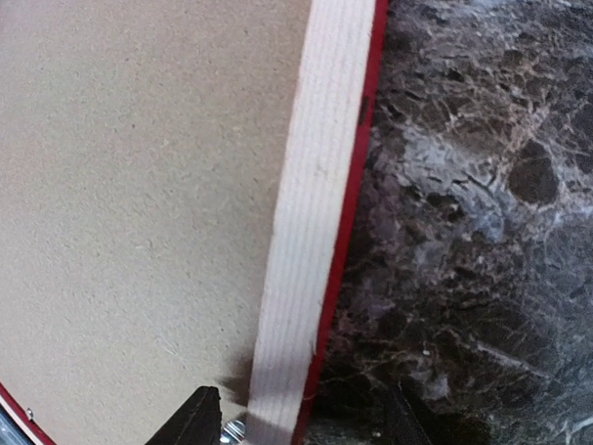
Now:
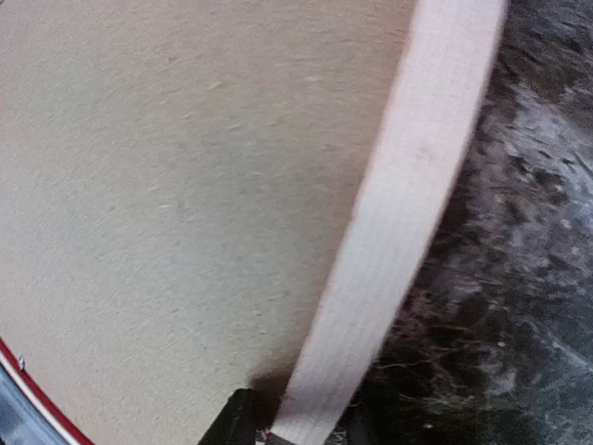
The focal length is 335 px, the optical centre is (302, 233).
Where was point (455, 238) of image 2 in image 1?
[365, 263]
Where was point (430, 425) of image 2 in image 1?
[379, 434]
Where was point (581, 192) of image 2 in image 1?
[478, 206]
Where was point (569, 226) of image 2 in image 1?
[470, 239]
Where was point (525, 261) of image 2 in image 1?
[432, 276]
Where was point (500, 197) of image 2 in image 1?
[399, 222]
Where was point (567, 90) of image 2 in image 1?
[451, 118]
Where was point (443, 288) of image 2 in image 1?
[361, 307]
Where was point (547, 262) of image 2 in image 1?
[454, 274]
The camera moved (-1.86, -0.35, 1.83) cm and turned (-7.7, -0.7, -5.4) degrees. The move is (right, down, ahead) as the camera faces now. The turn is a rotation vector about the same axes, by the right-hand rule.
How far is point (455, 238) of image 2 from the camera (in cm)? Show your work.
Same point in image 1: (365, 263)
Lens distortion: too large to triangulate
Depth by eye: about 7.5 cm
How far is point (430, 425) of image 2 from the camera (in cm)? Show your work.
Same point in image 1: (379, 434)
Lens distortion: too large to triangulate
Depth by eye: about 8.8 cm
